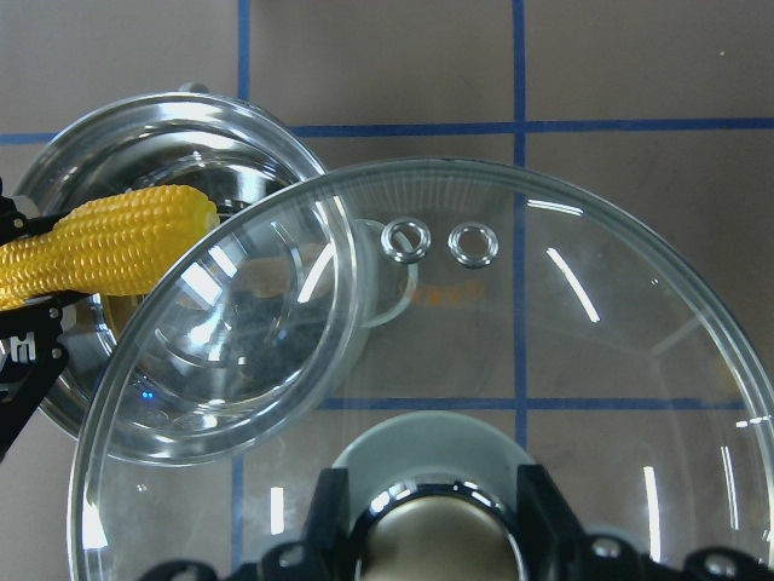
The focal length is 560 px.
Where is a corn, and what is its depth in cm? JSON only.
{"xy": [116, 242], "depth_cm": 27.0}
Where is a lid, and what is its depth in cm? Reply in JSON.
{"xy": [562, 378], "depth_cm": 46.8}
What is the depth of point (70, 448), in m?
0.491
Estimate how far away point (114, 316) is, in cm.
40.7
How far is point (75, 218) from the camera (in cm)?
28.1
